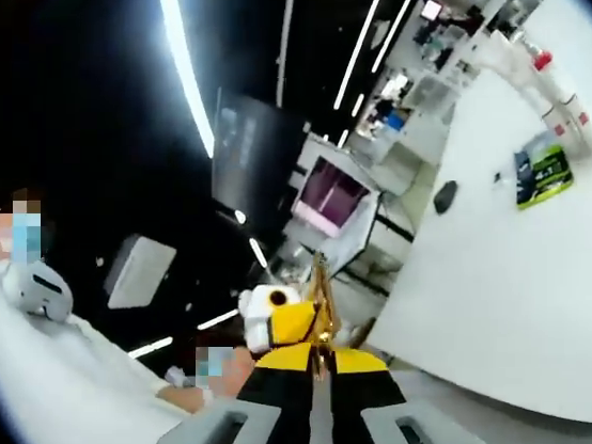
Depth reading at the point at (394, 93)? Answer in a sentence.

Its depth is about 4339 millimetres.

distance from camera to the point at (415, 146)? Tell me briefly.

Maybe 2519 millimetres.

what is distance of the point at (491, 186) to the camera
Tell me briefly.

About 316 millimetres.

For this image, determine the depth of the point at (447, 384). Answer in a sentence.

I'd say 187 millimetres.

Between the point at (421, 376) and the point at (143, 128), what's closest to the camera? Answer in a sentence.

The point at (421, 376) is closer.

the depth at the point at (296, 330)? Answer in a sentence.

I'd estimate 145 millimetres.

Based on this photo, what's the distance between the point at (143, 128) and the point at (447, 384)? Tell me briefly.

~2561 millimetres

